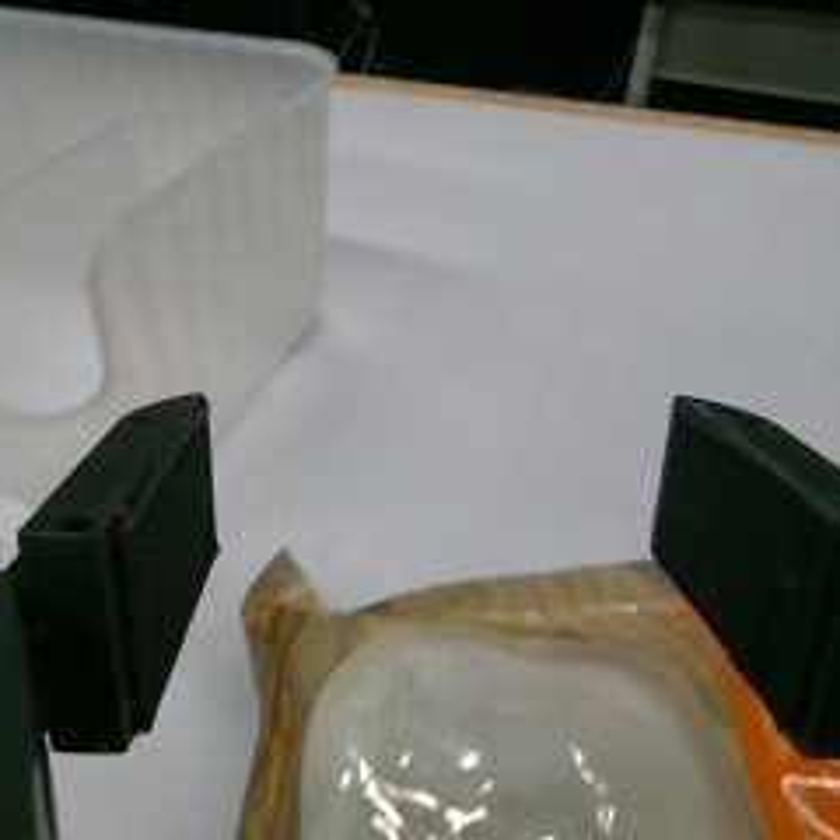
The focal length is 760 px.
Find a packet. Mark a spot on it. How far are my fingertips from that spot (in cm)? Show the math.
Where the fingertips would meet: pixel (429, 463), depth ~ 11.2 cm
Packet: pixel (579, 673), depth ~ 16.3 cm
Forward = object depth - fingertip depth = 16.3 - 11.2 = 5.1 cm
Right of the fingertips ~ 3.6 cm
Down from the fingertips ~ 4.8 cm
Straight-line distance = sqrt(forward**2 + right**2 + down**2) = sqrt(5.1**2 + 3.6**2 + 4.8**2) = 7.9 cm
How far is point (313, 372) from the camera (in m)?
0.270
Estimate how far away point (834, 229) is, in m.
0.326
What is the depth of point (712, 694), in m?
0.162
